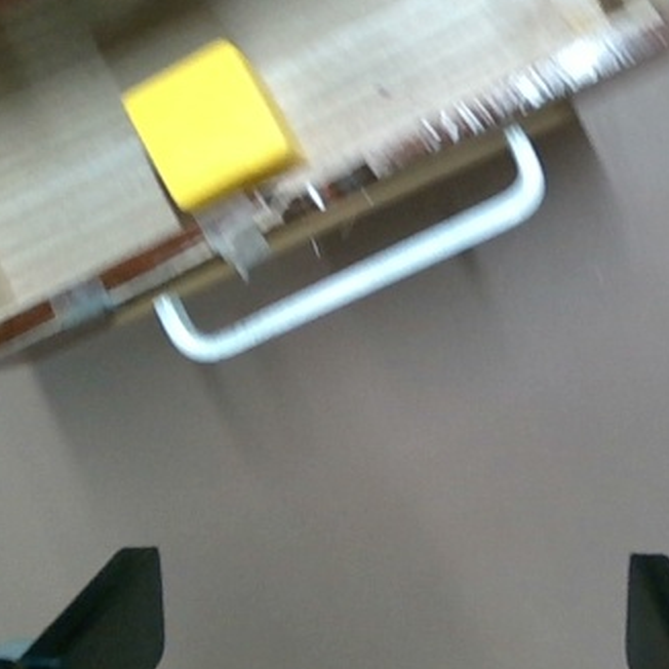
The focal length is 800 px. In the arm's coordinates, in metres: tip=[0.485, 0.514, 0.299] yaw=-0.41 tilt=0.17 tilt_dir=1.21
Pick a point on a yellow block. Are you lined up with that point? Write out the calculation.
Yellow block: pixel (210, 126)
Where the gripper would land: (437, 415)
Gap right in the picture ≈ -0.081 m
Gap up in the picture ≈ 0.128 m
Picture right, in the arm's axes = (cos(yaw), sin(yaw)) = (cos(-0.41), sin(-0.41)) = (0.917, -0.399)
Picture up, in the arm's axes = (-sin(yaw), cos(yaw)) = (0.399, 0.917)
Move = gap right × picture right + gap up × picture up = -0.081 × (0.917, -0.399) + 0.128 × (0.399, 0.917) = (-0.023, 0.150) m
Target = tip + move = (0.485, 0.514) + (-0.023, 0.150) = (0.462, 0.664) m
Length of the move = √((-0.023)² + 0.150²) = 0.152 m
Lined up (within 0.02 m)? 0.152 ≥ 0.02, so no
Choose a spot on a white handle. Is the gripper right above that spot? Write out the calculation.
White handle: pixel (493, 218)
Where the gripper would land: (437, 415)
Gap right in the picture ≈ 0.027 m
Gap up in the picture ≈ 0.095 m
Picture right, in the arm's axes = (cos(yaw), sin(yaw)) = (cos(-0.41), sin(-0.41)) = (0.917, -0.399)
Picture up, in the arm's axes = (-sin(yaw), cos(yaw)) = (0.399, 0.917)
Move = gap right × picture right + gap up × picture up = 0.027 × (0.917, -0.399) + 0.095 × (0.399, 0.917) = (0.063, 0.076) m
Target = tip + move = (0.485, 0.514) + (0.063, 0.076) = (0.548, 0.590) m
Length of the move = √(0.063² + 0.076²) = 0.099 m
Lined up (within 0.02 m)? 0.099 ≥ 0.02, so no
